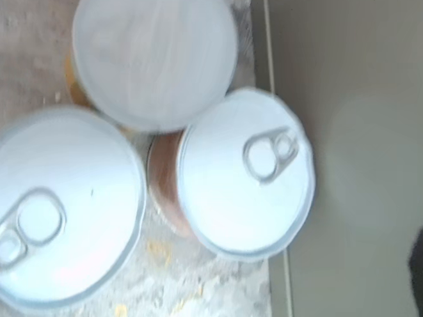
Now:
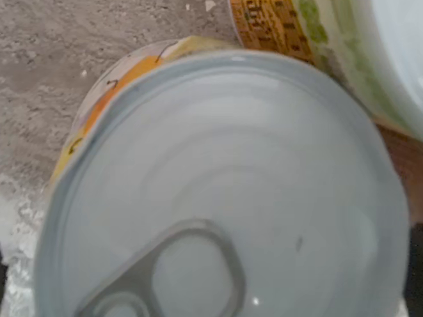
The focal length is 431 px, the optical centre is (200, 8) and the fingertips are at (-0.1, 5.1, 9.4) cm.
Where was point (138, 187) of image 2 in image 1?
[5, 180]
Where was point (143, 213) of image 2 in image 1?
[9, 191]
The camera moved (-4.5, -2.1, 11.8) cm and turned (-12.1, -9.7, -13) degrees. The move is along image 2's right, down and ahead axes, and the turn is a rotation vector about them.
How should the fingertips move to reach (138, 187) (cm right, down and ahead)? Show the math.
Same point in image 1: (5, 180)
Lens distortion: small, but non-square pixels can throw off triangulation
Depth by eye ≈ 8.2 cm
Right of the camera ≈ -1.2 cm
Down from the camera ≈ 3.2 cm
Offset = (right, down, depth) − fingertips = (-1.2, 3.2, 8.2) − (-0.1, 5.1, 9.4) = (-1.1, -1.9, -1.2) cm
Between the fingers? no
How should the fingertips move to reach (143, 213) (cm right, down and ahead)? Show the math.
Same point in image 1: (9, 191)
Lens distortion: small
Corrected for the turn = (9, 191) rotated by (12.1, 9.7, 13) degrees = (76, 50)
Shift in y = 50 − 213 = -163 px
Pixels from centre = 50 − 8 = 42 px
Depth = (focal length × move down − pixels from centre × move ahead) ÷ shift = (431 × (-2.1) − 42 × 11.8) ÷ (-163) = (-905.1 − 495.6) ÷ (-163) = -1400.7 ÷ (-163) = 8.6 cm
Right of the camera ≈ -1.1 cm
Down from the camera ≈ 3.8 cm
Offset = (right, down, depth) − fingertips = (-1.1, 3.8, 8.6) − (-0.1, 5.1, 9.4) = (-1.0, -1.3, -0.8) cm
Between the fingers? maybe
